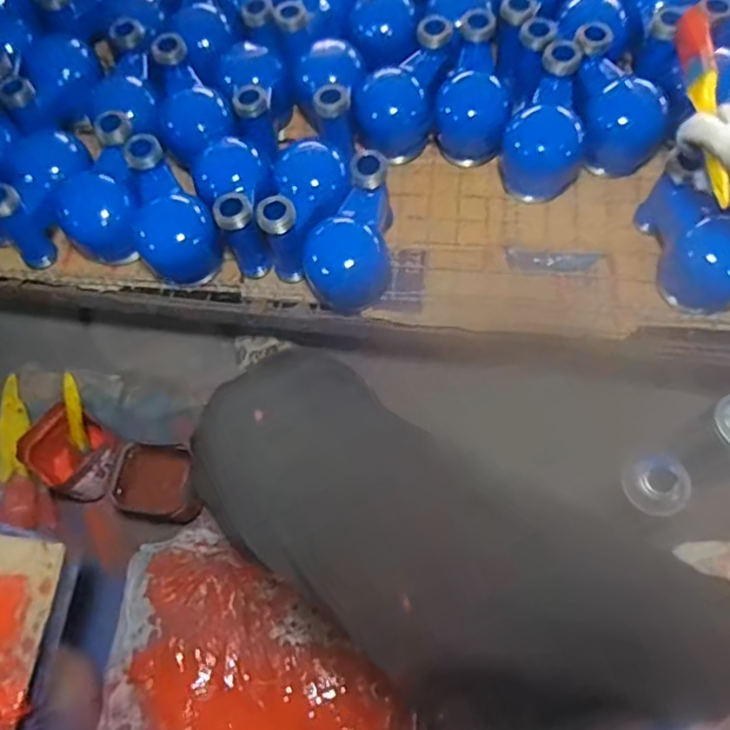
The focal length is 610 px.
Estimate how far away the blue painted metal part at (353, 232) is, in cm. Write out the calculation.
Edges: (355, 154), (355, 313)
Physical size: about 18.1 cm
Size in pixels = 313 - 154 = 159 px
Distance = focal length * physical size / size in pixels = 610 * 18.1 / 159 = 69.4 cm
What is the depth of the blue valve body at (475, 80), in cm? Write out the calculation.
Edges: (492, 11), (445, 158)
Physical size: about 19.1 cm
Size in pixels = sqrt((492 - 445)^2 + (158 - 11)^2) = 154 px
Distance = focal length * physical size / size in pixels = 610 * 19.1 / 154 = 75.7 cm
